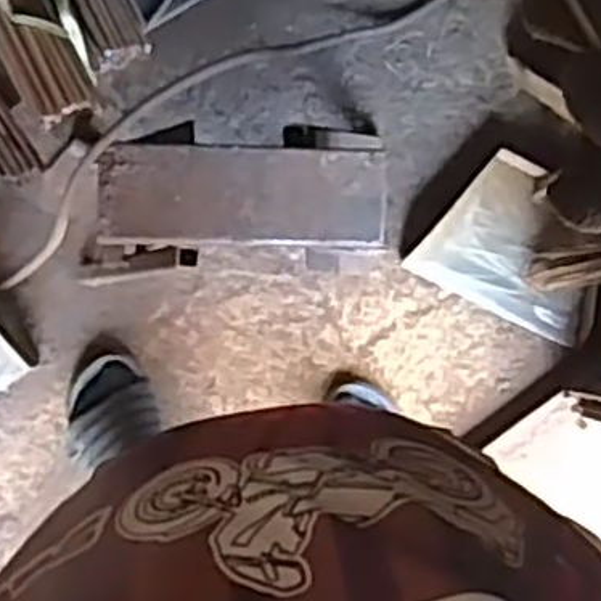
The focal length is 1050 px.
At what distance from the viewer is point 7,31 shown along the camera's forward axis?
2.904 feet

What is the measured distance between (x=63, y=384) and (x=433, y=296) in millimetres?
460

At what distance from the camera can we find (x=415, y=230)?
50.66 inches

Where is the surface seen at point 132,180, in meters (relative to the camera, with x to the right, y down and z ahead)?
(-0.161, -0.116, 1.022)

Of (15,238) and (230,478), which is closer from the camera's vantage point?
(230,478)

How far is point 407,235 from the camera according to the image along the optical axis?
50.75 inches

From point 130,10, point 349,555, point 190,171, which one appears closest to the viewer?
point 349,555

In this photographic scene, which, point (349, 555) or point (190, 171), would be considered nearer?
point (349, 555)

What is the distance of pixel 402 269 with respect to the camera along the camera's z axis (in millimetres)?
1306

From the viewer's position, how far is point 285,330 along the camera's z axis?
1.31m

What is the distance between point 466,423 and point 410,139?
0.36m

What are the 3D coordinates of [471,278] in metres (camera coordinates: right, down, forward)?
(0.216, -0.028, 1.315)

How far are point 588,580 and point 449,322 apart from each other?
0.98 m

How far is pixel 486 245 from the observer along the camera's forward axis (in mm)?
1306

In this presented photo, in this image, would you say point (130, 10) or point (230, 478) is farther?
point (130, 10)

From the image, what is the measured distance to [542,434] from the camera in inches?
51.99

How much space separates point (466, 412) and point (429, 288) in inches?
6.37

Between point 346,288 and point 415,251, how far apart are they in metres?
0.10

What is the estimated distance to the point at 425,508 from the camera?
322 mm

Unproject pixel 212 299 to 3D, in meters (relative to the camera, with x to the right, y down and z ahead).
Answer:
(-0.106, -0.003, 1.313)

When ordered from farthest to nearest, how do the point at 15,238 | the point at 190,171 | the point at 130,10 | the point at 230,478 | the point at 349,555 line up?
the point at 15,238
the point at 190,171
the point at 130,10
the point at 230,478
the point at 349,555

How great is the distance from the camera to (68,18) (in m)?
0.87

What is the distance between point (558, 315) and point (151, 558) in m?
1.06
